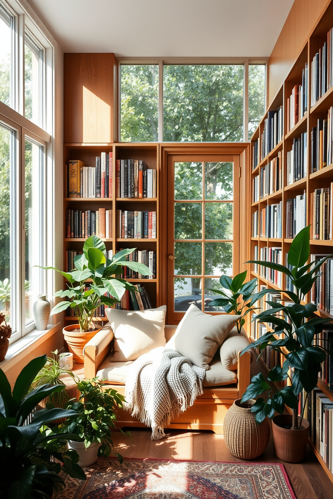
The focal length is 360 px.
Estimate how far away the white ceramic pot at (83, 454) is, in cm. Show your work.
Endpoints: (67, 445), (101, 445)
True size: about 19.2 cm
Size in pixels = 101 - 67 = 34 px
Distance = focal length * true size / size in pixels = 360 * 19.2 / 34 = 203.3 cm
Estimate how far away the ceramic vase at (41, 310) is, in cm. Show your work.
Endpoints: (41, 294), (41, 330)
True size: about 31.4 cm
Size in pixels = 330 - 294 = 36 px
Distance = focal length * true size / size in pixels = 360 * 31.4 / 36 = 314.0 cm
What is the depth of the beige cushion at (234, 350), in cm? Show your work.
Endpoints: (243, 327), (224, 367)
True size: about 30.1 cm
Size in pixels = sqrt((243 - 224)^2 + (367 - 327)^2) = 44 px
Distance = focal length * true size / size in pixels = 360 * 30.1 / 44 = 246.3 cm
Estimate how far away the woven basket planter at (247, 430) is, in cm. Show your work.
Endpoints: (250, 399), (250, 459)
True size: about 35.5 cm
Size in pixels = 459 - 399 = 60 px
Distance = focal length * true size / size in pixels = 360 * 35.5 / 60 = 213.0 cm
